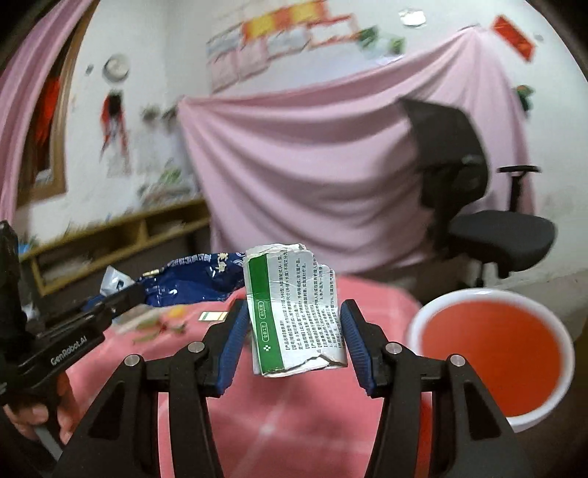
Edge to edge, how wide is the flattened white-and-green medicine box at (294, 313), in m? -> 0.044 m.
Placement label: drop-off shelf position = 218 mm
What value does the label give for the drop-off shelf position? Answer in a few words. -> 218 mm
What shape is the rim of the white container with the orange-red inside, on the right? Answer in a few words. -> Round, like a circle
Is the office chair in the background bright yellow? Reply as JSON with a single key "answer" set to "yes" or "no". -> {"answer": "no"}
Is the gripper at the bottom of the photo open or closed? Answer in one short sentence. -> The gripper is open.
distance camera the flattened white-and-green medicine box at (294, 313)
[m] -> 0.105 m.
